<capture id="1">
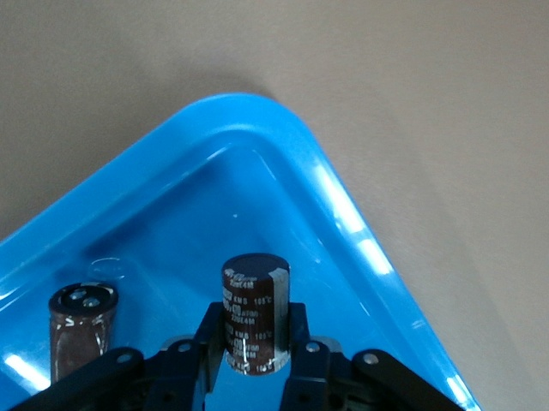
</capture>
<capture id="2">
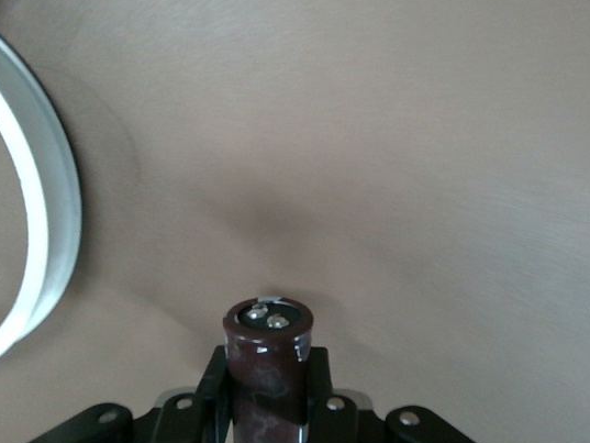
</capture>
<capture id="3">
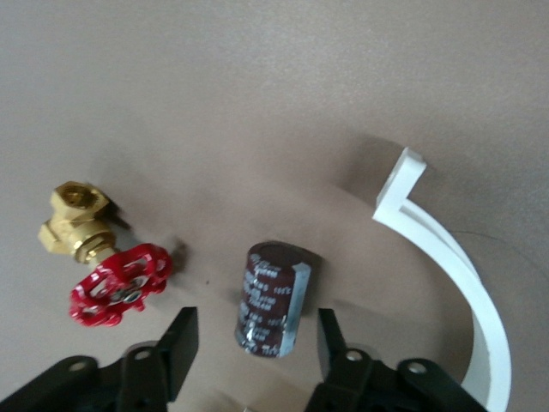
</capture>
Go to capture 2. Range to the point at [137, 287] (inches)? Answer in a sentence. Its depth is about 7.0 inches.
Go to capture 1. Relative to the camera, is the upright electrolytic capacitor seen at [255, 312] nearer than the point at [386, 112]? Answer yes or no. Yes
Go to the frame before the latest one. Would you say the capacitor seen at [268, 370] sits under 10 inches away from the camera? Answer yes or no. Yes
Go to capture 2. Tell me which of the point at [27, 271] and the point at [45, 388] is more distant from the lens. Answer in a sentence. The point at [45, 388] is farther.
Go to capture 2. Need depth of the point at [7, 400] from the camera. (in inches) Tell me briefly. 7.8 inches, roughly.
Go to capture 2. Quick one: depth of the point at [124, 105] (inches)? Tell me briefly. 6.3 inches, roughly.
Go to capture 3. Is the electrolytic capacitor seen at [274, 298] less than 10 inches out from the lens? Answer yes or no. Yes
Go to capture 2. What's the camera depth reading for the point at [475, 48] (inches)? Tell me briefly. About 5.8 inches.
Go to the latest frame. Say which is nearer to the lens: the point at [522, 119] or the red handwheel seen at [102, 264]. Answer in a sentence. The point at [522, 119] is closer.
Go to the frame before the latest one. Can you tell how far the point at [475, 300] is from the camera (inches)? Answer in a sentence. It's 6.8 inches away.
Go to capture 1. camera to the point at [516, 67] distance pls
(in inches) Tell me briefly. About 6.2 inches from the camera.
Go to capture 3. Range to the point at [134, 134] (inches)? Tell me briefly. Estimated at 6.6 inches.
